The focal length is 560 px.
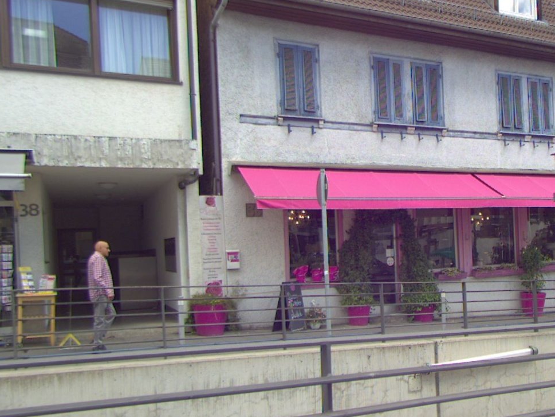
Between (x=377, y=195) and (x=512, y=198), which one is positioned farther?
(x=512, y=198)

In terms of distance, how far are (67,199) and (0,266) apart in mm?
7812

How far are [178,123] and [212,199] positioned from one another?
1543 millimetres

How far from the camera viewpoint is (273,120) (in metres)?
12.4

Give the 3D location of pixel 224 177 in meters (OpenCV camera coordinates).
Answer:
(-1.04, -0.60, 12.04)

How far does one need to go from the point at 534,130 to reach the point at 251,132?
7938 millimetres

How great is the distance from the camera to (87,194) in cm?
1638

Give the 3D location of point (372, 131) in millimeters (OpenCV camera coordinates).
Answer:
(2207, -1745, 13140)

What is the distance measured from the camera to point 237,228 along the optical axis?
12044mm

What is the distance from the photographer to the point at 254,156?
40.2ft

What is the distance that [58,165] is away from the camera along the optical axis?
1076 centimetres

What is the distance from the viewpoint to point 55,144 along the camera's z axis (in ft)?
33.3

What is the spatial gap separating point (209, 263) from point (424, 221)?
25.8 ft

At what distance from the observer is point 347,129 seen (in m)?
13.0

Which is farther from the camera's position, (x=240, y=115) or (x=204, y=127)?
(x=204, y=127)

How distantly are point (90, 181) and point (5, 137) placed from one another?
3.54m

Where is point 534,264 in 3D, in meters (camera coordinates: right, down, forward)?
(6.82, 1.40, 14.09)

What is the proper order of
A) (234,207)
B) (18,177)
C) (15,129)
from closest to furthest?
(15,129) → (18,177) → (234,207)

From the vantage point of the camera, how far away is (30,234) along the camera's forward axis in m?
10.9

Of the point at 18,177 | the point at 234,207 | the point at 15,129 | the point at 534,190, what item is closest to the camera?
the point at 15,129

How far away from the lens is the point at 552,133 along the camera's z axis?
14896 millimetres

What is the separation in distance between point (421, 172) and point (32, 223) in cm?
806

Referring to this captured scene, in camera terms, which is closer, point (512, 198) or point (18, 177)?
point (18, 177)
